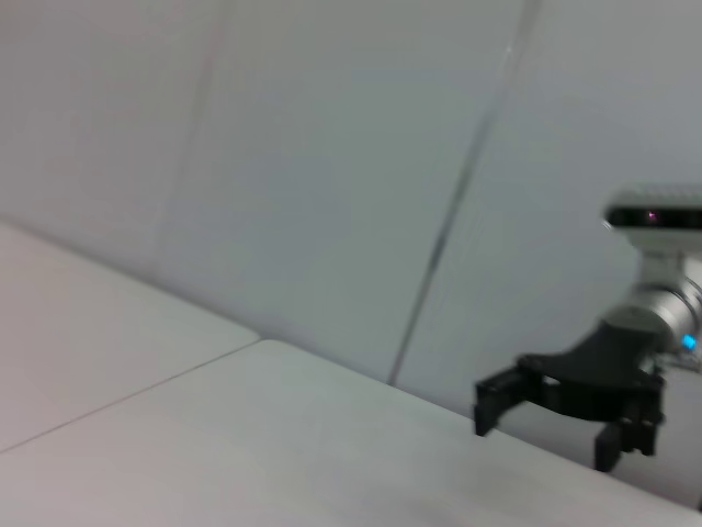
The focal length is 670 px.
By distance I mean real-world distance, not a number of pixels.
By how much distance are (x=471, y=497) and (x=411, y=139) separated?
0.417 metres

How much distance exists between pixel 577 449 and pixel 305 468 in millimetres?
372

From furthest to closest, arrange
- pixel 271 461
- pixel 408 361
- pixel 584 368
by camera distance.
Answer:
1. pixel 408 361
2. pixel 271 461
3. pixel 584 368

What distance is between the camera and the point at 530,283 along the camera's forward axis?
78.7cm

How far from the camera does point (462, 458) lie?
0.697m

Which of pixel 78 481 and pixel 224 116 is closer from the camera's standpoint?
pixel 78 481

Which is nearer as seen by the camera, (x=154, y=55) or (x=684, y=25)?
(x=684, y=25)

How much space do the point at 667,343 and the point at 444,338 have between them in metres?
0.348

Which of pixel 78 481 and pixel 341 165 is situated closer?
pixel 78 481

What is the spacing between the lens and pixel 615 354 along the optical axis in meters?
0.471

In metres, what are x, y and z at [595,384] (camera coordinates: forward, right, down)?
(0.434, 0.162, 0.076)

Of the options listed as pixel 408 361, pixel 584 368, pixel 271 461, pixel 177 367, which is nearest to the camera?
pixel 584 368

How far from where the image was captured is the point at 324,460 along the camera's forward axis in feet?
1.987

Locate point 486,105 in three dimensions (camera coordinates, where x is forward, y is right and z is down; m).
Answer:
(0.783, 0.166, -0.189)

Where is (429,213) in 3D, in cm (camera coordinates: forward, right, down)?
(81.5, 10.4, -6.6)

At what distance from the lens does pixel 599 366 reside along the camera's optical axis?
457 mm

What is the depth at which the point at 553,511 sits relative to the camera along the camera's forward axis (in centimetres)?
64.2

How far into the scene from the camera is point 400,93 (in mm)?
813

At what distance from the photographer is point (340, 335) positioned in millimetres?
866

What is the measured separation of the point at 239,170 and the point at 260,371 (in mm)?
281

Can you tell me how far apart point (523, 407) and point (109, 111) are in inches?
26.73

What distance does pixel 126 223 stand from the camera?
94.8 centimetres
